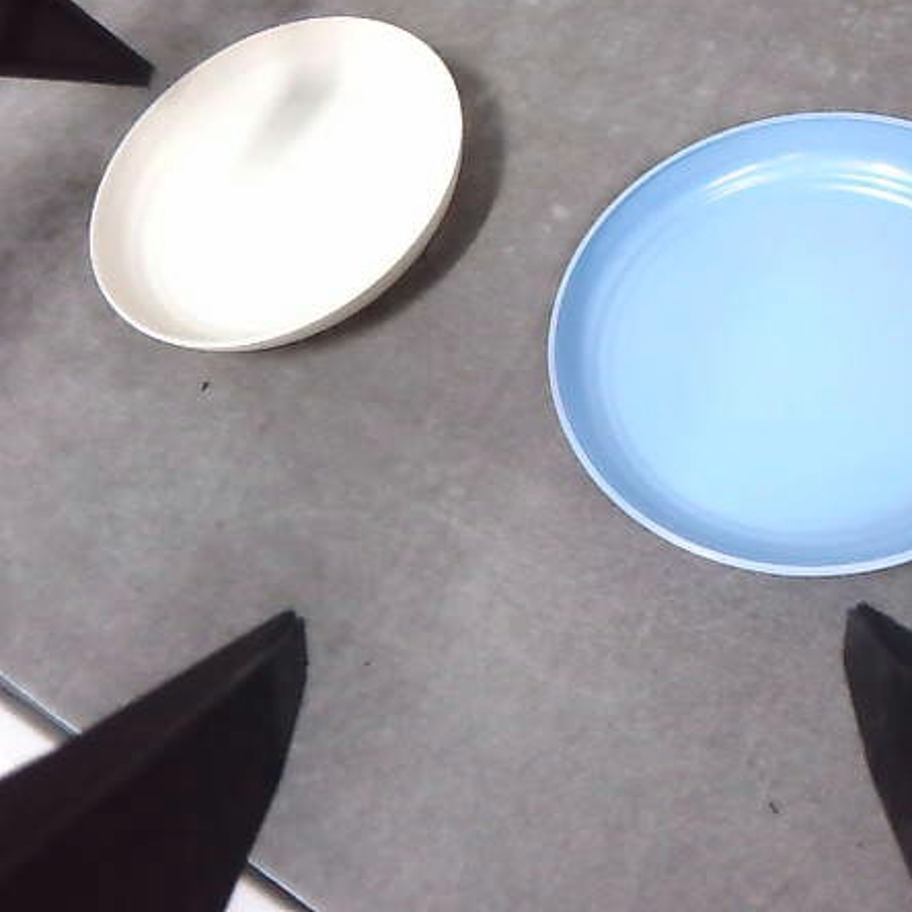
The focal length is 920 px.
Would the white plate at (282, 183) remain out ahead of the end effector after it moves 20 centimetres forward? Answer: yes
How do I reposition the tool tip sideways and up or down so it's aimed at the white plate at (282, 183)? Answer: I'd say 15.0 centimetres left and 1.1 centimetres up.
left or right to line up w/ the blue plate at (820, 327)? Answer: Right, as far as I can tell.
Going 50 centimetres along the direction the fingers point: short of the blue plate at (820, 327) still? Answer: no
